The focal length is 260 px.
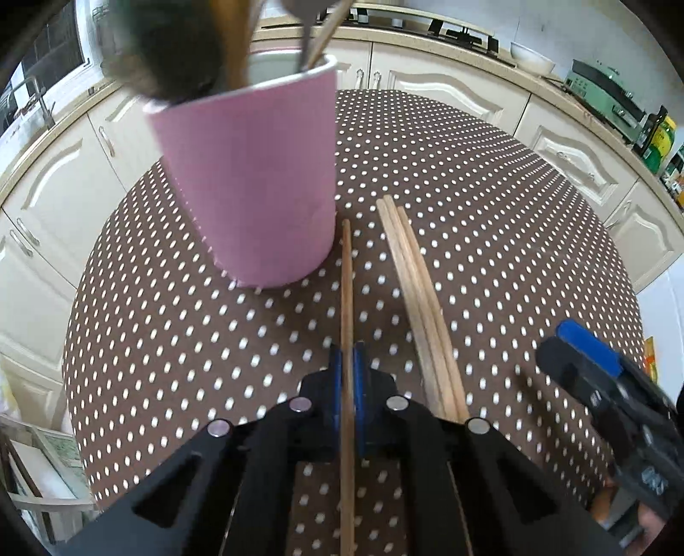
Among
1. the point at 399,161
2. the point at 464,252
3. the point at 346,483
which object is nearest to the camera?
the point at 346,483

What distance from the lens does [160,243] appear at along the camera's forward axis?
0.515 feet

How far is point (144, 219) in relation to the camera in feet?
0.554

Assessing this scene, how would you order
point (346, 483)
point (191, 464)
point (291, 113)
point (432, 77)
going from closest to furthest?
point (191, 464) → point (291, 113) → point (346, 483) → point (432, 77)

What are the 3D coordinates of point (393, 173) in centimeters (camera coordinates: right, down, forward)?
(4.0, -9.3, 20.0)

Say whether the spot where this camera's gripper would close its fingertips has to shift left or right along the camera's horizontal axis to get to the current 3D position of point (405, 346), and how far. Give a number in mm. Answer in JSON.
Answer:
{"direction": "right", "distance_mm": 31}

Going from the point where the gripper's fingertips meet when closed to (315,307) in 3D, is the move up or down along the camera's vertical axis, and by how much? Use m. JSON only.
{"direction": "up", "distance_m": 0.024}

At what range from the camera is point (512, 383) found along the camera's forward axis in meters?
0.121

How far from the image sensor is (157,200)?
17.9cm

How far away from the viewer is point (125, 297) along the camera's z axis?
0.440 feet

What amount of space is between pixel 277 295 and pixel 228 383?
2.13 inches

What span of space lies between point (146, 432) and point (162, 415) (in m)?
0.017

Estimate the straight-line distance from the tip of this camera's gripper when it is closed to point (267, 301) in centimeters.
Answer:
5.0

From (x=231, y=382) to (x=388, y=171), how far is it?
189 mm

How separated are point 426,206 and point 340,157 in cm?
8.7

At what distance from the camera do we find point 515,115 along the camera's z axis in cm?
42.4

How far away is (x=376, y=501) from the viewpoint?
9.1cm

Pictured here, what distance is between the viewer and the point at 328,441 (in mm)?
63

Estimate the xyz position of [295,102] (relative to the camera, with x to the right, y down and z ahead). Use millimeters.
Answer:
(-16, -59, 69)

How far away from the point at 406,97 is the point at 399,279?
0.318m

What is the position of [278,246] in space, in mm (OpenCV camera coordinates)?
(-30, -18, 115)

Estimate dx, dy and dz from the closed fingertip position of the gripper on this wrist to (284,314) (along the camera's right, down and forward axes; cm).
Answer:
(-3.1, -2.0, 0.5)

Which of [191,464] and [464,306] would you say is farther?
[464,306]

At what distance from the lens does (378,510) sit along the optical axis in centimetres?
8.8

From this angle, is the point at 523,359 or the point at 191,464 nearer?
the point at 191,464

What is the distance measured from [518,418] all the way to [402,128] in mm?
285

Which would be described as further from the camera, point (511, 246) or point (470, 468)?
point (511, 246)
